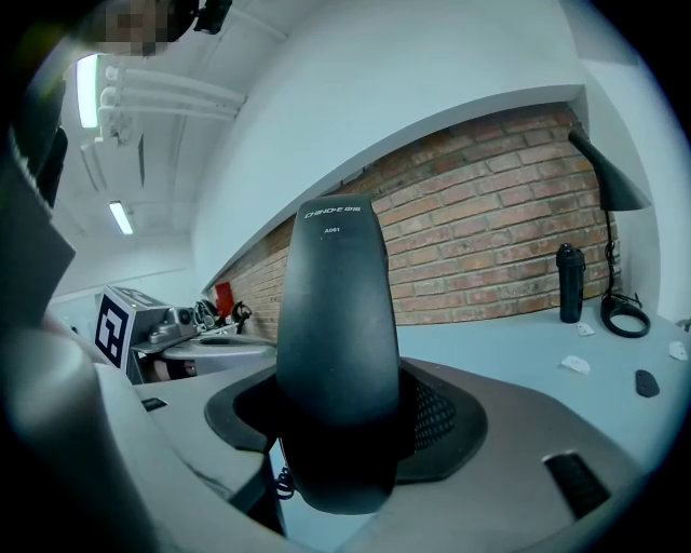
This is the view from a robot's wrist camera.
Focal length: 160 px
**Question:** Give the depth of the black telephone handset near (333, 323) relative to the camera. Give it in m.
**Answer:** 0.07 m

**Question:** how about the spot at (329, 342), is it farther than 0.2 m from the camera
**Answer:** Nope

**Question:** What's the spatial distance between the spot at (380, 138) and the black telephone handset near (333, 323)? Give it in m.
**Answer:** 0.59 m

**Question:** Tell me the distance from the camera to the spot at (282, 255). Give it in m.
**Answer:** 1.05 m

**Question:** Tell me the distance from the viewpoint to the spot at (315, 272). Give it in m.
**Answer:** 0.08 m

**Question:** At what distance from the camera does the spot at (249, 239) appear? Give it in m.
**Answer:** 1.03 m

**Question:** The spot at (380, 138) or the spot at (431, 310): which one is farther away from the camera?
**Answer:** The spot at (431, 310)

